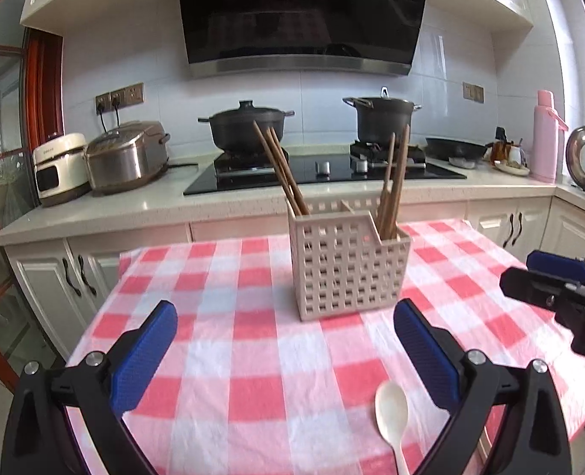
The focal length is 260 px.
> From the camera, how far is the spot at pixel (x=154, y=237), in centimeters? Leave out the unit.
55.0
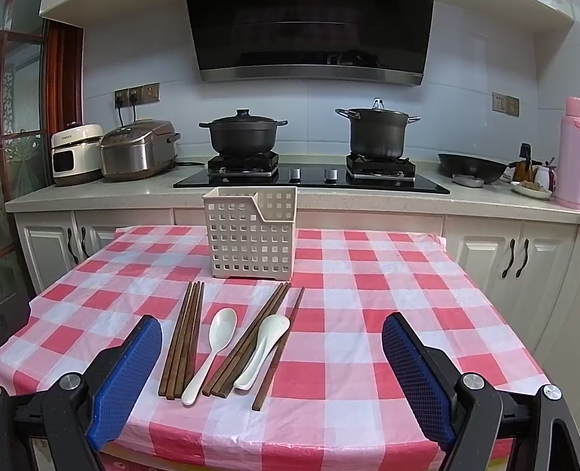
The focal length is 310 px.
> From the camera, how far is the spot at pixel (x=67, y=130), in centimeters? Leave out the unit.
93.4
